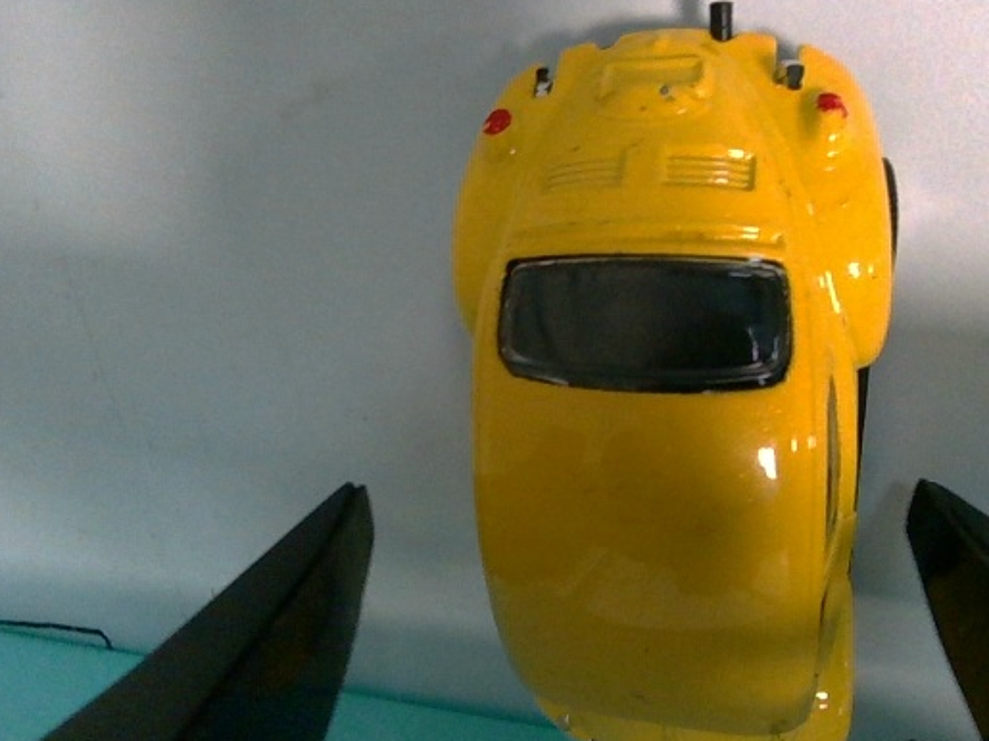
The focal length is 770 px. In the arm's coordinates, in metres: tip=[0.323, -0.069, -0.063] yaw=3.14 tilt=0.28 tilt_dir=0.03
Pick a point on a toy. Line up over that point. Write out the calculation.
Toy: pixel (665, 434)
Spot straight below the gripper: (625, 489)
Gap right in the image ≈ 0.007 m
Gap up in the image ≈ 0.028 m
Image right, in the arm's axes = (cos(yaw), sin(yaw)) = (cos(3.14), sin(3.14)) = (-1.000, 0.002)
Image up, in the arm's axes = (-sin(yaw), cos(yaw)) = (-0.002, -1.000)
Move = gap right · image right + gap up · image up = 0.007 · (-1.000, 0.002) + 0.028 · (-0.002, -1.000) = (-0.007, -0.028) m
New position = tip + move = (0.323, -0.069) + (-0.007, -0.028) = (0.316, -0.097) m
Length of the move = √((-0.007)² + (-0.028)²) = 0.029 m
Lined up already (within 0.02 m)? 0.029 ≥ 0.02, so no
